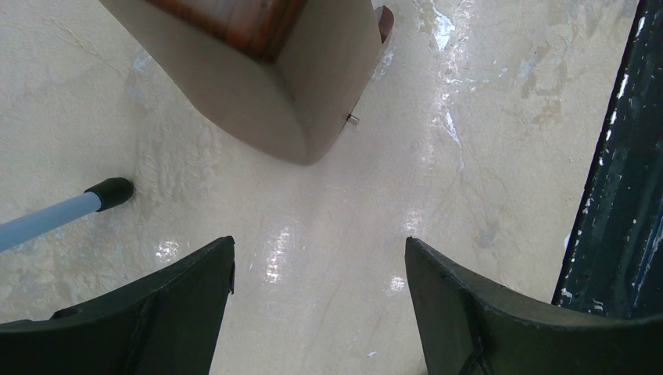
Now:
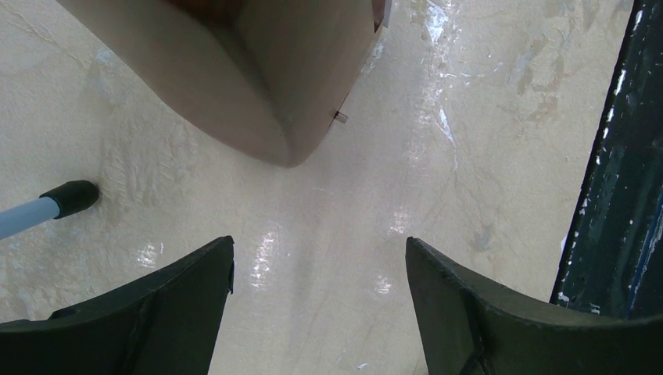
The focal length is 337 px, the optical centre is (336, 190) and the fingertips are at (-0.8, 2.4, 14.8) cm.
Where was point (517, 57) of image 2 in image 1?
[521, 63]
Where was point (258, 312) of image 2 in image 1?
[275, 301]
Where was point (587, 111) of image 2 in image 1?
[590, 114]
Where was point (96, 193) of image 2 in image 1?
[131, 189]
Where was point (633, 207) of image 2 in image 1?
[637, 207]
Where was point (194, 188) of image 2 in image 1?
[217, 185]
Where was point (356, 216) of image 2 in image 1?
[367, 213]
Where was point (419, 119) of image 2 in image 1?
[426, 122]
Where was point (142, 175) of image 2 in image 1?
[172, 173]
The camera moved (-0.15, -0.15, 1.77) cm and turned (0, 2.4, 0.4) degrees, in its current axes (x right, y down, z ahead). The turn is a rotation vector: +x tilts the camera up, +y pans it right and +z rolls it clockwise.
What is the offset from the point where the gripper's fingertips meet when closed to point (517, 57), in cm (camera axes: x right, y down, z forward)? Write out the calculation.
Same point in image 1: (521, 63)
Lens distortion: small
Corrected for the turn = (521, 63) rotated by (0, -2.4, -0.4) degrees = (502, 65)
Disparity in x = 502 − 517 = -15 px
Pixels from centre = 502 − 336 = 166 px
Depth = (focal length × move right − pixels from centre × move ahead) / disparity = (337 × (-0.15) − 166 × 1.77) / (-15) = (-50.55 − 293.82) / (-15) = -344.37 / (-15) = 23.0 cm
Right of the camera ≈ 12.6 cm
Down from the camera ≈ -9.2 cm
Offset = (right, down, depth) − fingertips = (12.6, -9.2, 23.0) − (-0.8, 2.4, 14.8) = (13.4, -11.6, 8.2) cm
Would the fingertips close on that exact spot? no
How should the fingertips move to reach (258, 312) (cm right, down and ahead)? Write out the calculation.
Same point in image 1: (275, 301)
Lens distortion: small
Corrected for the turn = (275, 301) rotated by (0, -2.4, -0.4) degrees = (261, 302)
Disparity in y = 302 − 312 = -10 px
Pixels from centre = 302 − 190 = 112 px
Depth = (focal length × move down − pixels from centre × move ahead) / disparity = (337 × (-0.15) − 112 × 1.77) / (-10) = (-50.55 − 198.24) / (-10) = -248.79 / (-10) = 24.9 cm
Right of the camera = (x − centre x) × depth / focal length = (258 − 336) × 24.9 / 337 = -5.8 cm
Down from the camera = (y − centre y) × depth / focal length = (312 − 190) × 24.9 / 337 = 9.0 cm
Offset = (right, down, depth) − fingertips = (-5.8, 9.0, 24.9) − (-0.8, 2.4, 14.8) = (-5.0, 6.6, 10.1) cm
Would the fingertips close on that exact spot? no
